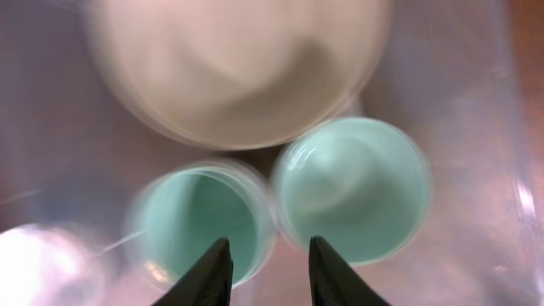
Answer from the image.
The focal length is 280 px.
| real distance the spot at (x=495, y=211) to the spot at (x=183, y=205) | 0.304 meters |
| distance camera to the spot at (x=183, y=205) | 0.220 meters |
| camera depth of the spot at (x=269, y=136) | 0.213 meters |
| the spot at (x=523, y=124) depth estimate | 0.266 meters |
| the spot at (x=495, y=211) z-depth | 0.277 meters |
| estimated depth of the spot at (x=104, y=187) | 0.292 meters |
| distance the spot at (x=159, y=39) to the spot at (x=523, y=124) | 0.348 meters |
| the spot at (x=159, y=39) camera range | 0.231 meters |
